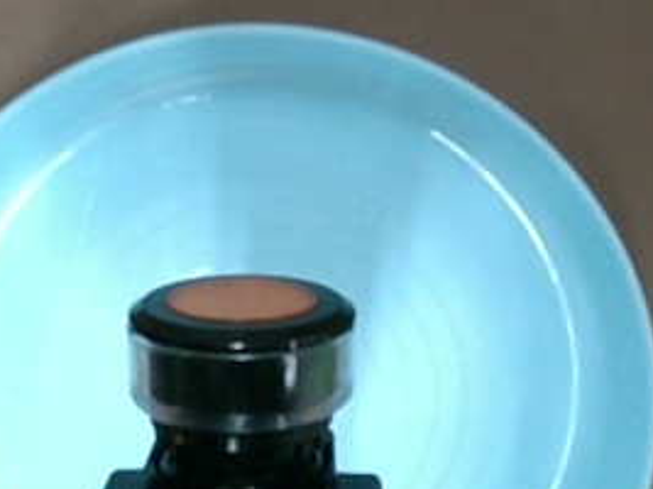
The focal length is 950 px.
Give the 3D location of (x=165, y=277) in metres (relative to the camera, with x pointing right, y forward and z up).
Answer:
(-0.038, 0.226, -0.008)

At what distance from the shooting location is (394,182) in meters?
0.221

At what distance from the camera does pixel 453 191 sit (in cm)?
22.1

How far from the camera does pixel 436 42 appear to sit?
0.222 m

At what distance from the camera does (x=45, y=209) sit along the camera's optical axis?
0.220 m

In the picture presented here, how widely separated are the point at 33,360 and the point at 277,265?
0.210 ft

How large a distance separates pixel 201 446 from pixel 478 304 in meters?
0.105

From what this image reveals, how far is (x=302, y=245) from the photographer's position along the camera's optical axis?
0.225m

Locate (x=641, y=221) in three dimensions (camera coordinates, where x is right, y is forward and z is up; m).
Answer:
(0.077, 0.233, 0.006)

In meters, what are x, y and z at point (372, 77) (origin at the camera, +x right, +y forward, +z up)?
(0.010, 0.212, 0.038)

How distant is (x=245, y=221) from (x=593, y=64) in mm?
90

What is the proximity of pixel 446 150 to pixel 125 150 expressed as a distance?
0.242 feet

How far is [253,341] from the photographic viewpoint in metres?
0.137

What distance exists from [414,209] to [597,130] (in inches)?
1.91

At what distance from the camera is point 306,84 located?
213 mm

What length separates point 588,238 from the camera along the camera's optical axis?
8.67 inches

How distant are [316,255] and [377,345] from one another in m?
0.027

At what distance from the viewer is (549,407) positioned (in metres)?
0.234
